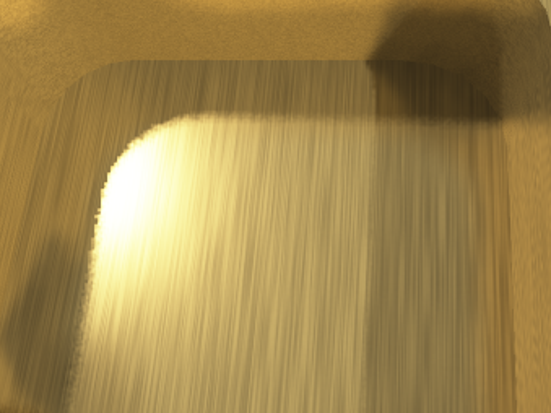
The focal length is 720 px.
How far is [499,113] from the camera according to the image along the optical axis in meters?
0.146

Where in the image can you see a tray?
(238, 285)

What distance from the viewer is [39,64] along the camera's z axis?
0.481 ft

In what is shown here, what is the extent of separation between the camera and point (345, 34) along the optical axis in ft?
0.476

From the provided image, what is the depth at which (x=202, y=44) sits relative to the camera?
15.2cm

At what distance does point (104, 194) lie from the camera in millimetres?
150

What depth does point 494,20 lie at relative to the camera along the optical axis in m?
0.127
